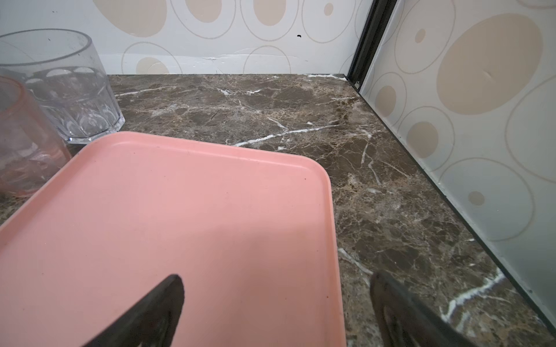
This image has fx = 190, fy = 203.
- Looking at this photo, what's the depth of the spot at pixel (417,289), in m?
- 0.166 metres from the camera.
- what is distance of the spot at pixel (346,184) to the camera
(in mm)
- Close to 230 millimetres.
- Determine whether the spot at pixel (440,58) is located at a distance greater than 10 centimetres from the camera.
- Yes
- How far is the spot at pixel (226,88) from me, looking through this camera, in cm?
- 33.6 centimetres from the camera.
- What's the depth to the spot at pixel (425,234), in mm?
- Its depth is about 198 millimetres.
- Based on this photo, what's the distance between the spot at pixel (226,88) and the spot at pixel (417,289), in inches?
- Best guess: 13.9 inches.
